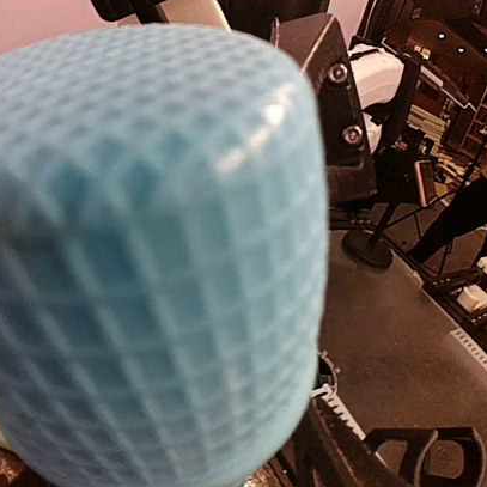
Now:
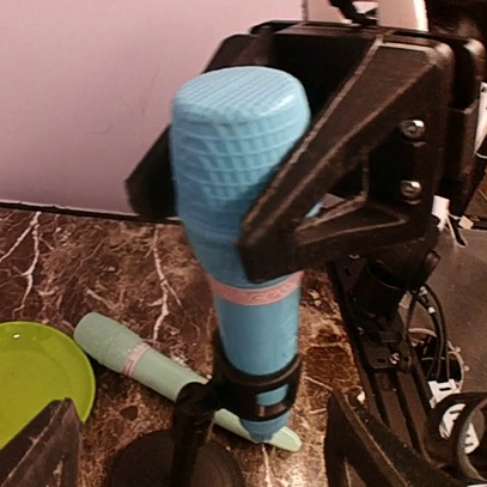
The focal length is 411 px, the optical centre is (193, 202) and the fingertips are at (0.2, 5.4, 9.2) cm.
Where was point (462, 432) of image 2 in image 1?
[416, 473]
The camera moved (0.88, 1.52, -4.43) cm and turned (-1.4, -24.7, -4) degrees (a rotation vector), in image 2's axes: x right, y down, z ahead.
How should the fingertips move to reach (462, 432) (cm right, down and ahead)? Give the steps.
Same point in image 1: (416, 473)
Lens distortion: significant, but it mostly cancels in the depth
Without the rotation = (416, 473) rotated by (1.4, 24.7, 4) degrees = (698, 602)
Parallax in x = 698 - 462 = 236 px
Pixels from centre = 698 - 193 = 505 px
Depth = (focal length * move right - pixels from centre * move ahead) / parallax = (411 * 0.88 - 505 * (-4.43)) / 236 = (361.68 - (-2237.15)) / 236 = 2598.83 / 236 = 11.0 cm
Right of the camera: about 9.7 cm
Down from the camera: about 8.3 cm
Offset = (right, down, depth) - fingertips = (9.7, 8.3, 11.0) - (0.2, 5.4, 9.2) = (9.5, 2.9, 1.8) cm
Would the fingertips close on that exact spot? no
